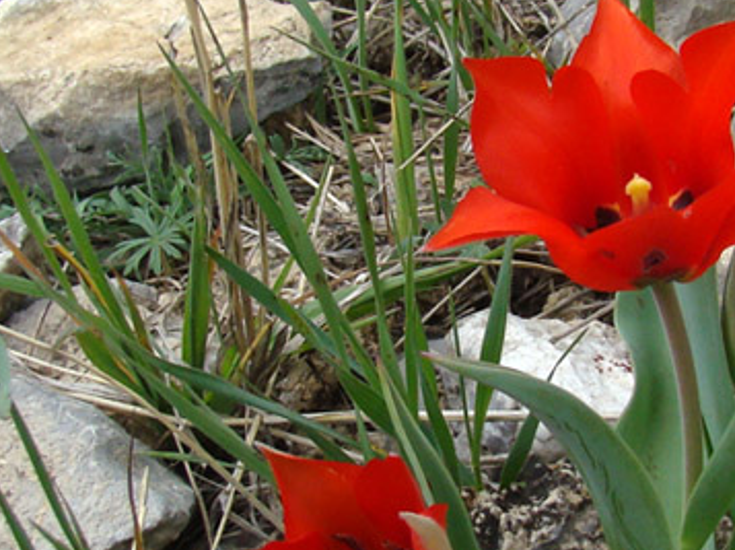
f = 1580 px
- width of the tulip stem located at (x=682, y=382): 0.2 inches
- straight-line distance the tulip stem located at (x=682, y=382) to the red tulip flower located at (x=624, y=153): 2.6 inches
